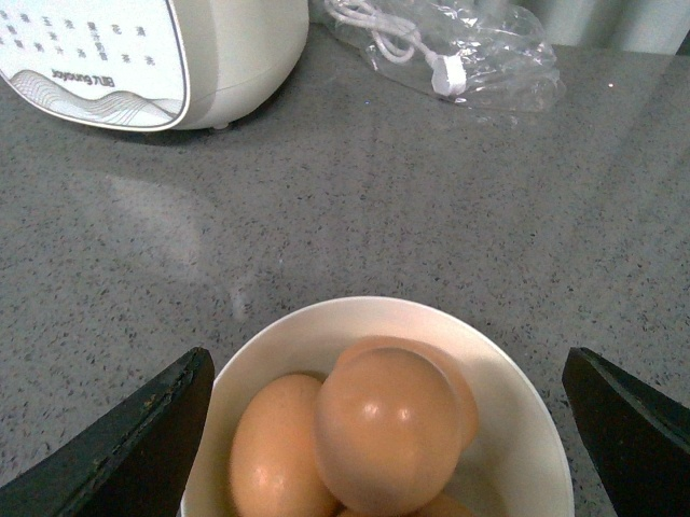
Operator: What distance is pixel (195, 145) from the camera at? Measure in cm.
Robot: Pixel (195, 145) sits about 32.2cm away.
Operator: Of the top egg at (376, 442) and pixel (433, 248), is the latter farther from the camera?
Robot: Yes.
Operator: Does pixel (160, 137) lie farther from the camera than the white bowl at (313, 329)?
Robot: Yes.
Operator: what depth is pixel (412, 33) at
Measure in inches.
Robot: Close to 15.3in.
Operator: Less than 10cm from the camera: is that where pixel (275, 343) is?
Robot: No.
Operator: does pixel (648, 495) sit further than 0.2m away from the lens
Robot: No.
